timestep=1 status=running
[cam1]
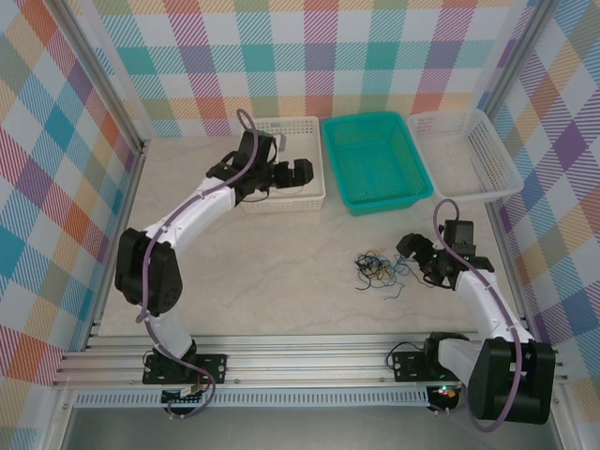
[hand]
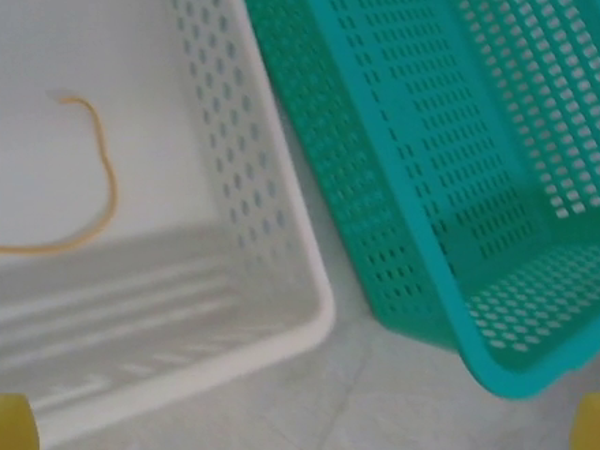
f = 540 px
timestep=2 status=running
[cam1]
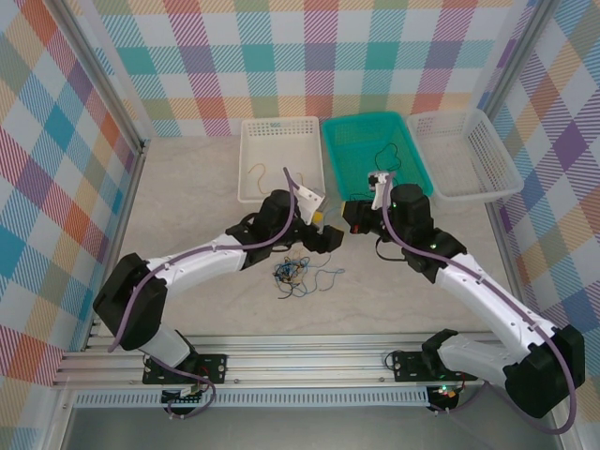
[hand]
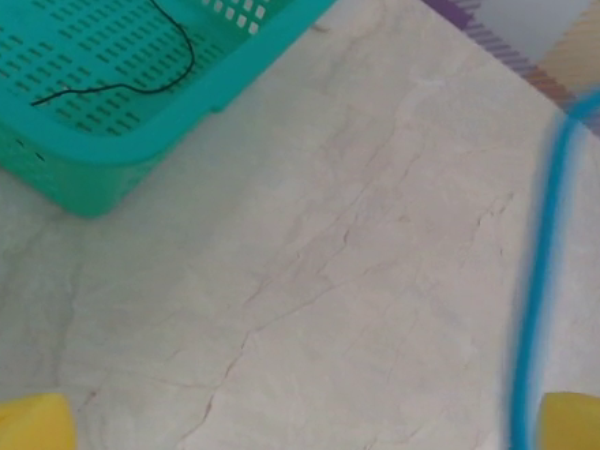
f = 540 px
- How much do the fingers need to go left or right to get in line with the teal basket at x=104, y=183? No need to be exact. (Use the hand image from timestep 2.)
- For the teal basket at x=104, y=183: 9 centimetres left.
